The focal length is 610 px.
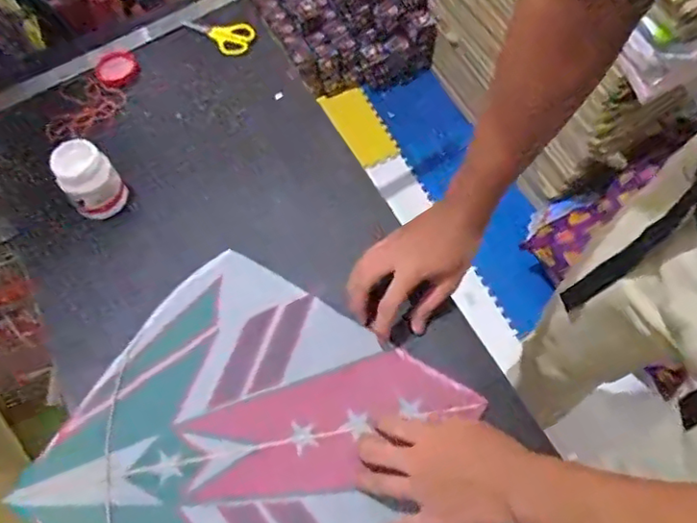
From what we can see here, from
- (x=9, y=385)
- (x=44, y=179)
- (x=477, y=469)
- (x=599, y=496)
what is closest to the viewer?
(x=599, y=496)

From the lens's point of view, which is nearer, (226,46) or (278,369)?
(278,369)

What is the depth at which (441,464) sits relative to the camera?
0.504m

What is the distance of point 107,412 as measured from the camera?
61.1 cm

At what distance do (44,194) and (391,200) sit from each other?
896 millimetres

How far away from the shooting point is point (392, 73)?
1637mm

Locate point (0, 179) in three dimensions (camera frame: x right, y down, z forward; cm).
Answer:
(-51.2, -12.1, 89.1)

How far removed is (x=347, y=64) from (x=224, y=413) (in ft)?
4.099

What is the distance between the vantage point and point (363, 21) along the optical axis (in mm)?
1615

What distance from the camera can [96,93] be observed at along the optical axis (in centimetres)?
84.3

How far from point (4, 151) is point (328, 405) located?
61.7 cm

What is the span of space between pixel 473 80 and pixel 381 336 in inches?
44.12

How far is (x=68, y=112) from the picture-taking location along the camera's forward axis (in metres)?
0.851

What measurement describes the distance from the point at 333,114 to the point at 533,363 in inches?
40.74

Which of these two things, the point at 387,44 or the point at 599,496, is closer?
the point at 599,496

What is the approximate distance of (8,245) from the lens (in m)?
0.977

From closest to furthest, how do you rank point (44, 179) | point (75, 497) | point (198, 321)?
point (75, 497)
point (198, 321)
point (44, 179)

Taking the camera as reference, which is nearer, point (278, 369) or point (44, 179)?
point (278, 369)

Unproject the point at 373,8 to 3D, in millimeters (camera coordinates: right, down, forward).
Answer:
(66, -670, 1604)

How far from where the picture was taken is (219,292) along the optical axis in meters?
0.658

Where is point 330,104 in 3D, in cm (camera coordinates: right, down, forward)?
(-5.1, -43.5, 167.6)

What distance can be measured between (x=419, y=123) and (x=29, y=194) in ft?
3.287

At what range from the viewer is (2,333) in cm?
110.0
